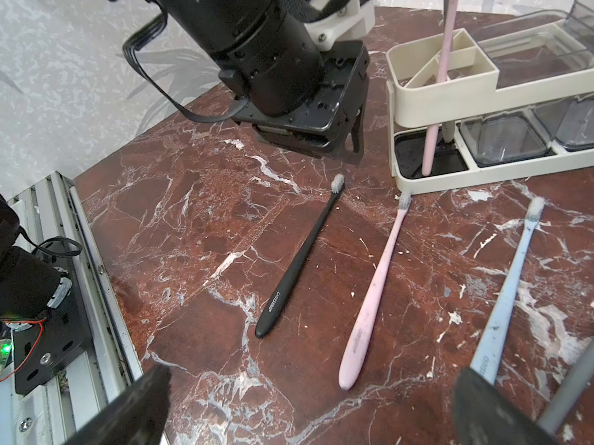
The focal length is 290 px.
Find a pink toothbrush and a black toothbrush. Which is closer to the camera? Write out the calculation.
Pink toothbrush: pixel (365, 323), depth ≈ 23.3 cm
Black toothbrush: pixel (273, 306), depth ≈ 26.2 cm
Depths: 23.3 < 26.2
Closer: pink toothbrush
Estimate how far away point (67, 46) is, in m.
0.49
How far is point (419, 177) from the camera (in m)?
0.30
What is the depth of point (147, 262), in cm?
34.8
